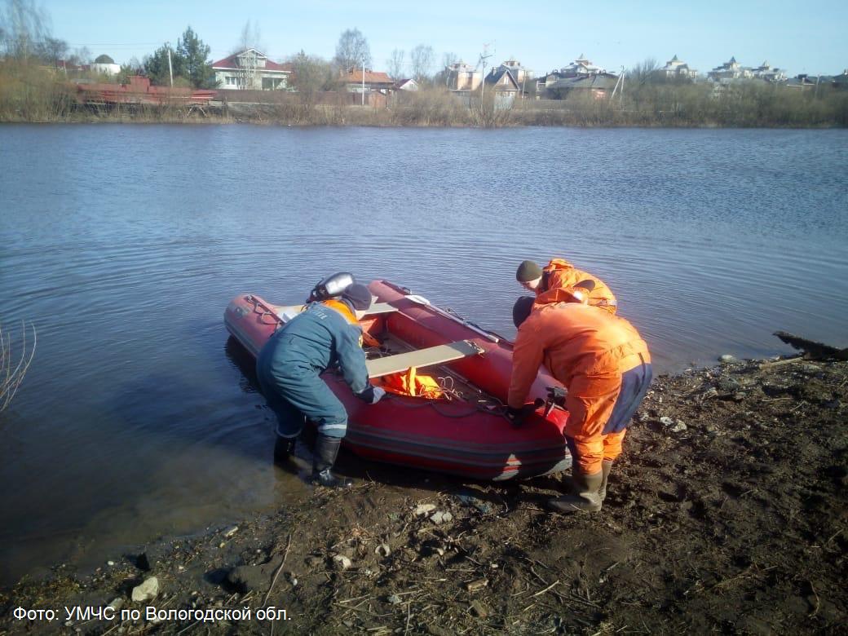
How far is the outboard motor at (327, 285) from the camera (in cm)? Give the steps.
Edge pixels: (306, 302), (354, 279)
True span ≈ 35.5 cm
Apparent span = √((354 - 306)² + (302 - 279)²) = 53 px
Focal length ≈ 630 px
Distance = focal length · true span / apparent span = 630 · 35.5 / 53 = 422.0 cm
